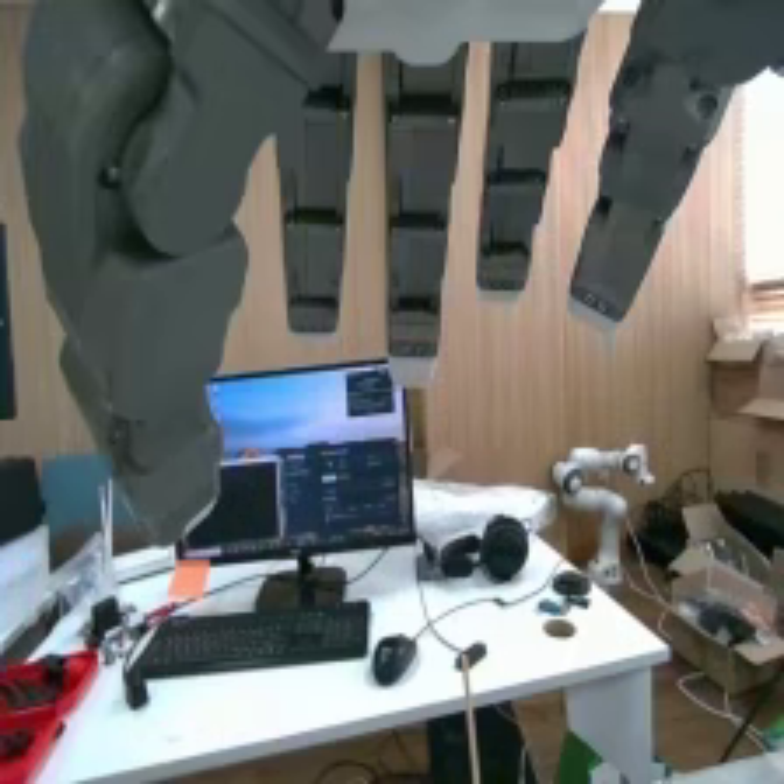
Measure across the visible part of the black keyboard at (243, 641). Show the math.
Physical span: about 42.1 cm
Edges: (147, 649), (367, 631)
Span in pixels = sqrt((367 - 147)^2 + (649 - 631)^2) = 221 px
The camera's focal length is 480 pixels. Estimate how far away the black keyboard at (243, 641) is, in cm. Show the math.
Depth = focal length * physical span / span in pixels = 480 * 42.1 / 221 = 91.4 cm
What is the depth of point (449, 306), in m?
2.601
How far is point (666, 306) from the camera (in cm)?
299.6
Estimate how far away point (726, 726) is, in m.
1.734
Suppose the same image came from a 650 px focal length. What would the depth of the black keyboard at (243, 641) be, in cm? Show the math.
Depth = focal length * physical span / span in pixels = 650 * 42.1 / 221 = 123.8 cm
